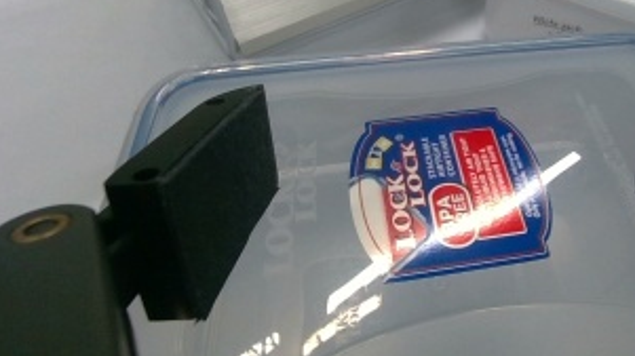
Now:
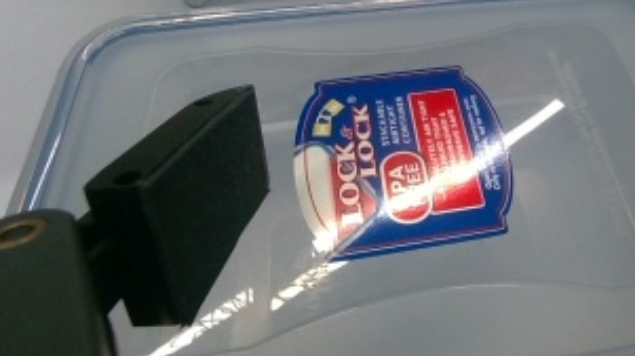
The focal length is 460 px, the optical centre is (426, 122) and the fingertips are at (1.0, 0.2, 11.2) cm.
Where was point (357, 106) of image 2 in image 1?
[405, 143]
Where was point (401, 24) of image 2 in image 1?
[439, 71]
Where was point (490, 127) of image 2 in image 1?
[527, 161]
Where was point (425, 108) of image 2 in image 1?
[466, 144]
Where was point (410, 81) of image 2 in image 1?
[451, 121]
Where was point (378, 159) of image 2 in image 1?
[426, 189]
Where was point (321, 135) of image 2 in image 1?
[373, 169]
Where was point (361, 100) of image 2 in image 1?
[408, 137]
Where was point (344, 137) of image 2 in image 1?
[395, 171]
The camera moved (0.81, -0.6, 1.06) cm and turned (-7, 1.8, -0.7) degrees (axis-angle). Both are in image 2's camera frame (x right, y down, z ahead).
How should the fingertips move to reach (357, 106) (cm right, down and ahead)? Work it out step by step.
Match in image 1: (405, 143)
Lens distortion: small
Without the rotation = (405, 143) rotated by (7, -1.8, 0.7) degrees = (391, 86)
Disparity in x = 391 − 357 = 34 px
Pixels from centre = 391 − 426 = -35 px
Depth = (focal length × move right − pixels from centre × move ahead) / disparity = (460 × 0.81 − (-35) × 1.06) / 34 = (372.6 − (-37.1)) / 34 = 409.7 / 34 = 12.0 cm
Right of the camera = (x − centre x) × depth / focal length = (357 − 426) × 12.0 / 460 = -1.8 cm
Down from the camera = (y − centre y) × depth / focal length = (106 − 122) × 12.0 / 460 = -0.4 cm
From the fingertips = (right, down, depth) − fingertips = (-1.8, -0.4, 12.0) − (1.0, 0.2, 11.2) = (-2.8, -0.6, 0.8) cm
Between the fingers? maybe
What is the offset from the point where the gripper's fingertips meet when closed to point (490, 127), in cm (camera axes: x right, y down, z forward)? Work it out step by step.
Match in image 1: (527, 161)
Lens distortion: small
Without the rotation = (527, 161) rotated by (7, -1.8, 0.7) degrees = (512, 106)
Disparity in x = 512 − 490 = 22 px
Pixels from centre = 512 − 426 = 86 px
Depth = (focal length × move right − pixels from centre × move ahead) / disparity = (460 × 0.81 − 86 × 1.06) / 22 = (372.6 − 91.16) / 22 = 281.44 / 22 = 12.8 cm
Right of the camera = (x − centre x) × depth / focal length = (490 − 426) × 12.8 / 460 = 1.8 cm
Down from the camera = (y − centre y) × depth / focal length = (127 − 122) × 12.8 / 460 = 0.1 cm
From the fingertips = (right, down, depth) − fingertips = (1.8, 0.1, 12.8) − (1.0, 0.2, 11.2) = (0.8, -0.1, 1.6) cm
Between the fingers? no
